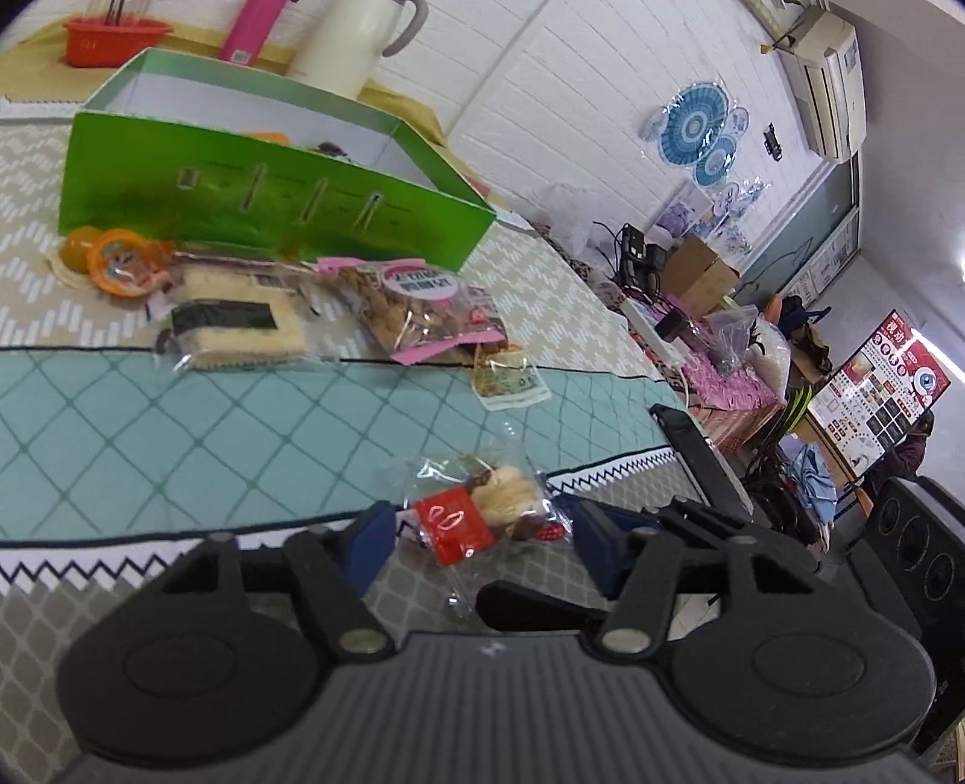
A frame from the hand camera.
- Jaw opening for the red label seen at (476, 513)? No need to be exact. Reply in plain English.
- The real-world width of the red label seen at (476, 513) is close to 2 centimeters.
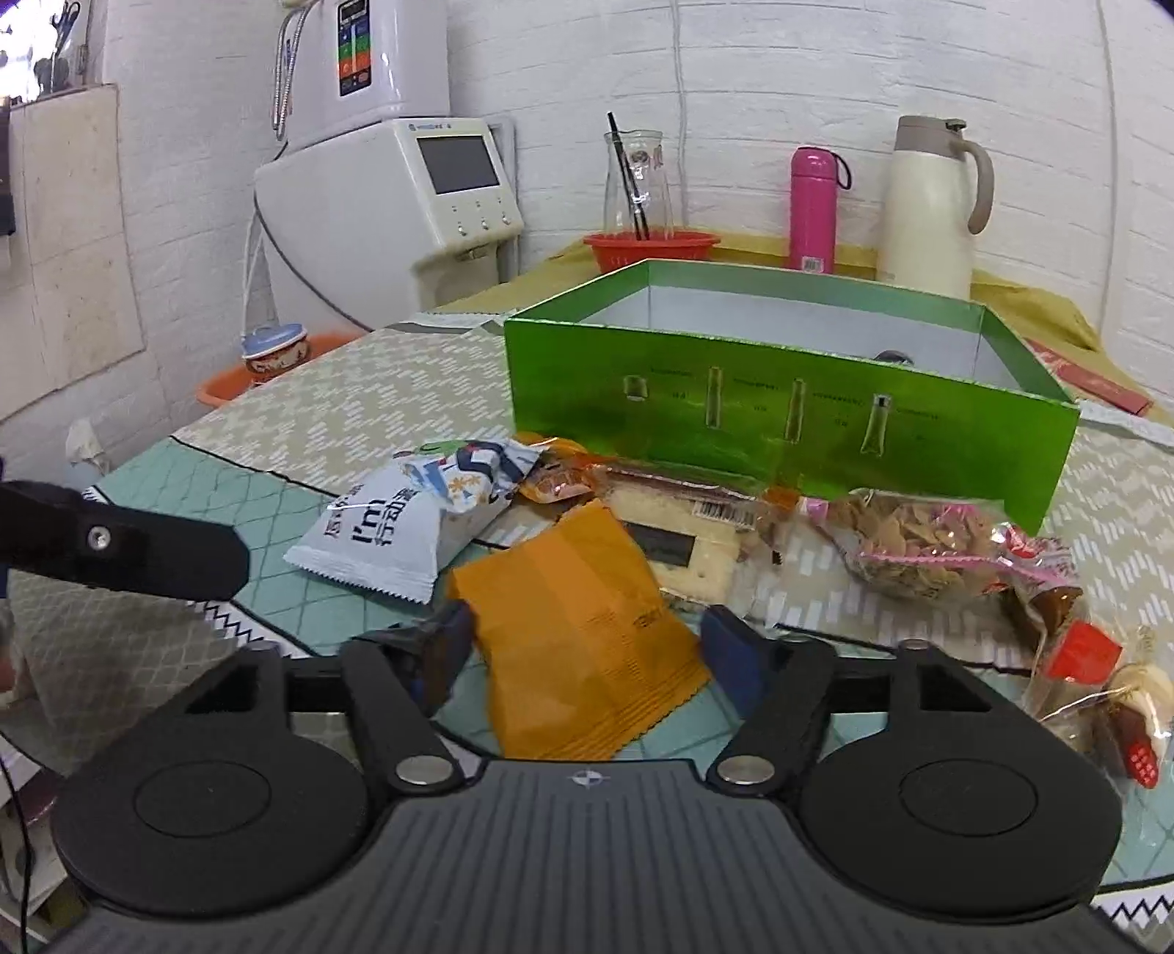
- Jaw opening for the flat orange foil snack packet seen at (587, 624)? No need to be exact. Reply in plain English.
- The real-world width of the flat orange foil snack packet seen at (587, 624) is close to 6 centimeters.
